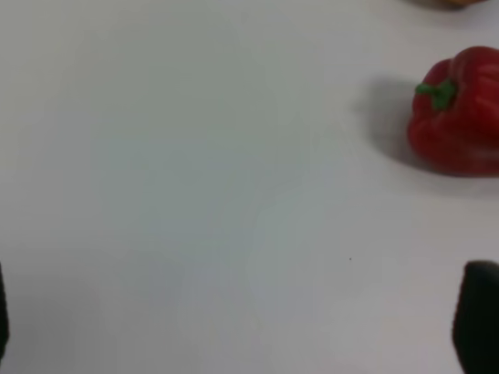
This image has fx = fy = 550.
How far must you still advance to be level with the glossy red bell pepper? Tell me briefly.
Estimated 189 mm.
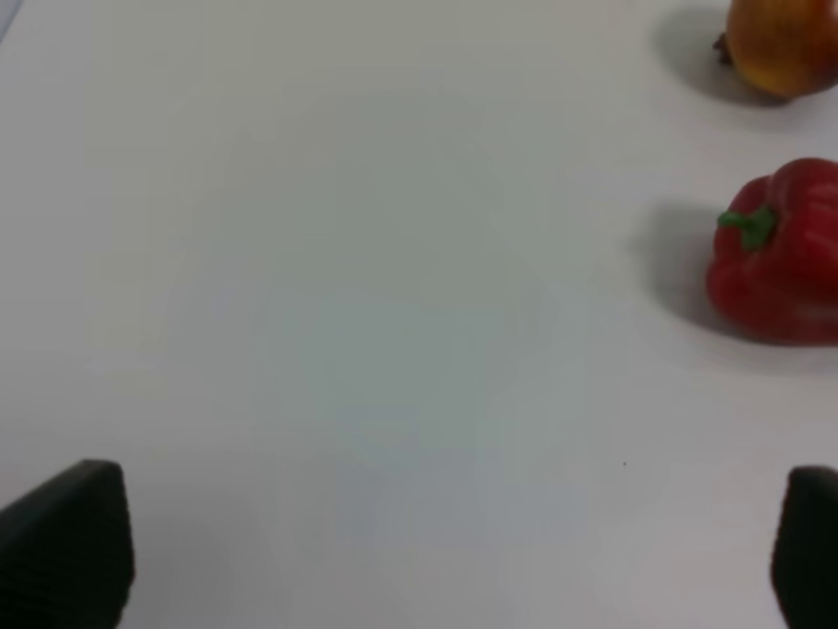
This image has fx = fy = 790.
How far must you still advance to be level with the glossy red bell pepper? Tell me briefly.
Estimated 189 mm.
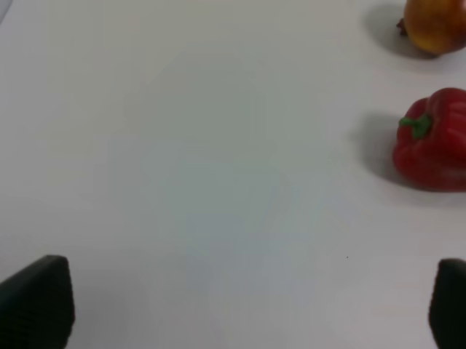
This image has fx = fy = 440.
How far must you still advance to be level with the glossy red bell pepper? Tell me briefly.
Estimated 189 mm.
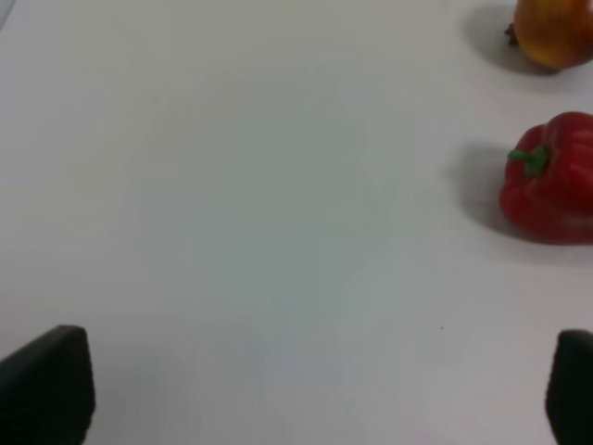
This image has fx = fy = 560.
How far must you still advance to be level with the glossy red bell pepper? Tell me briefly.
Estimated 188 mm.
